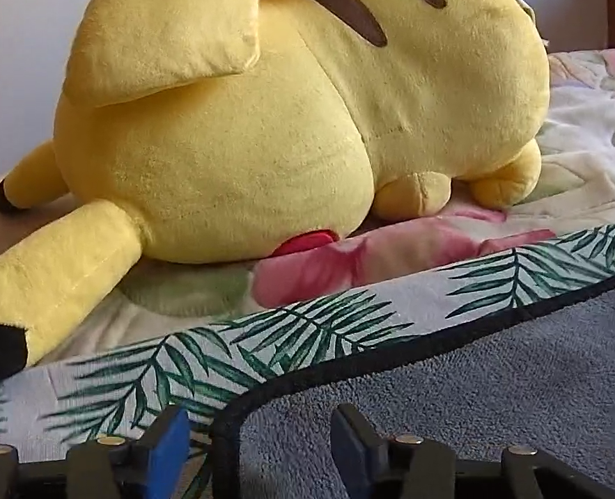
Q: what depth is the large yellow plush toy @ (299, 108) at
(in millimetres) A rough figure will do. Digits only.
A: 307
Q: Is the point at (238, 292) less than 610 mm out from the lens? Answer yes or no.
A: Yes.
Q: What's the range from the camera to the point at (136, 349), in millimetres? A rough figure will do. Digits only.
A: 238
Q: What's the spatial distance between the large yellow plush toy @ (299, 108) and the point at (502, 160), in millimetres? A rough figure will do. Digits only.
A: 169
